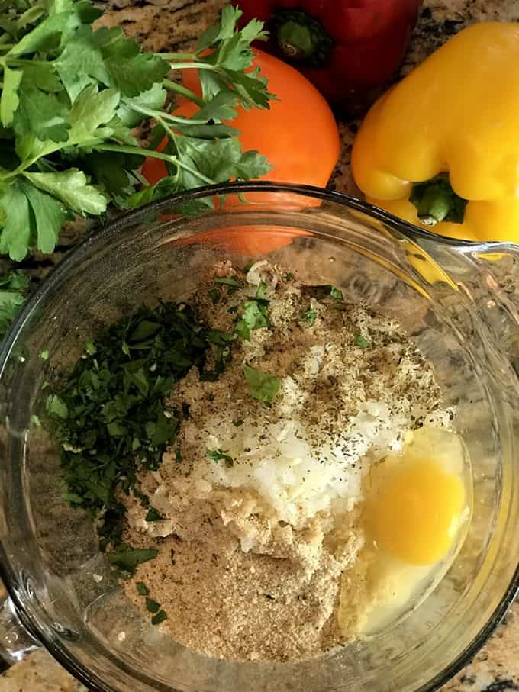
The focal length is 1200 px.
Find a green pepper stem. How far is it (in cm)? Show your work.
Location: (301, 37)
Opposite edges: (274, 14), (328, 59)
Size in the image = sqrt((328 - 274)^2 + (59 - 14)^2) = 70 px
Real size ≈ 2.5 cm
Depth = focal length * real size / size in the image = 1200 * 2.5 / 70 = 42.9 cm
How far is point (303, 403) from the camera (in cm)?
40.7
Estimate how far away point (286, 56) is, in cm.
44.1
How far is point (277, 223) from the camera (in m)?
0.417
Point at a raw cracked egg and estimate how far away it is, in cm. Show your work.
Location: (419, 497)
Opposite edges: (401, 558), (439, 429)
Size in the image = sqrt((439 - 401)^2 + (558 - 429)^2) = 134 px
Real size ≈ 4.6 cm
Depth = focal length * real size / size in the image = 1200 * 4.6 / 134 = 41.2 cm
